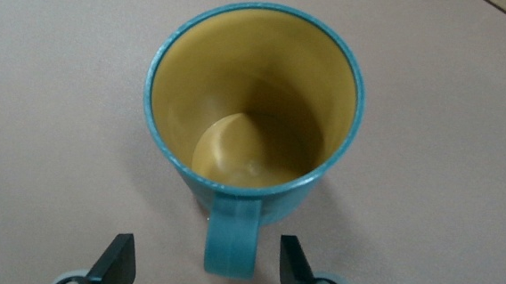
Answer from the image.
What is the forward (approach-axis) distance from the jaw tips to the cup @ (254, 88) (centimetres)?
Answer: The cup is 4.5 centimeters ahead.
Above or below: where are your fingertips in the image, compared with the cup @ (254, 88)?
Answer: In the image, the fingertips are below the cup @ (254, 88).
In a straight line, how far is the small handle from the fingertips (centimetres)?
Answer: The fingertips are 5.8 centimeters from the small handle.
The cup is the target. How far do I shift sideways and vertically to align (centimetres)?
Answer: 2.5 centimeters to the right and 8.4 centimeters up to line up with the cup.
